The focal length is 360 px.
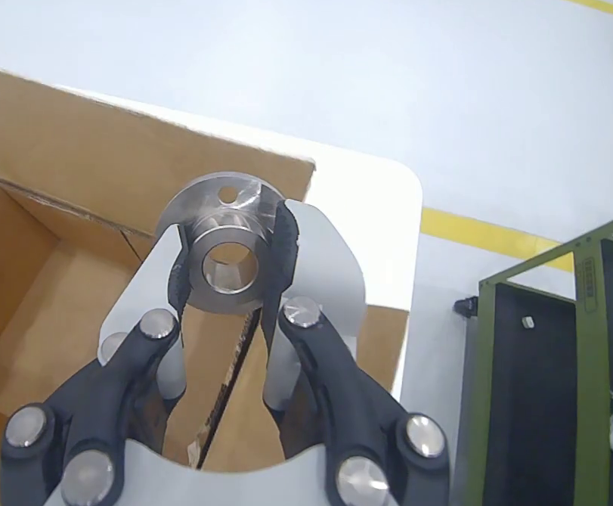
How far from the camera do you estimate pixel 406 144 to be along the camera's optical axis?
1397mm

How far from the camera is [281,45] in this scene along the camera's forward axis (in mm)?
1464

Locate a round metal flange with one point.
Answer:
[222,253]

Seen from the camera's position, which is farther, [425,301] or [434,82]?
[434,82]

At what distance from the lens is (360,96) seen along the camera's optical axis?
1.44m

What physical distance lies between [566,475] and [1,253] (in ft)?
4.22

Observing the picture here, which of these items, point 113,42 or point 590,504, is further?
point 113,42

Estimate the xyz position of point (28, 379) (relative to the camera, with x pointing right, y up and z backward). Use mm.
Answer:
(-340, -159, -392)

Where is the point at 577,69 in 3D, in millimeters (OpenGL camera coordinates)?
(1192, 801, -1710)

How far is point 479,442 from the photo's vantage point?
36.82 inches

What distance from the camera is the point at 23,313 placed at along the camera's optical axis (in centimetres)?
41.3

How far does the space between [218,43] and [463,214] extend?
1.15m

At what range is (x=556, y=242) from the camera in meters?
1.37

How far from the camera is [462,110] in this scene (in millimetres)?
1499

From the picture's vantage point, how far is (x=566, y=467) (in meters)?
0.99

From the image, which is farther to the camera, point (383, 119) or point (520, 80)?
point (520, 80)

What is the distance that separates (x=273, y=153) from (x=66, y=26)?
5.604 feet

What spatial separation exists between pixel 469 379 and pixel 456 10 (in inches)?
62.73
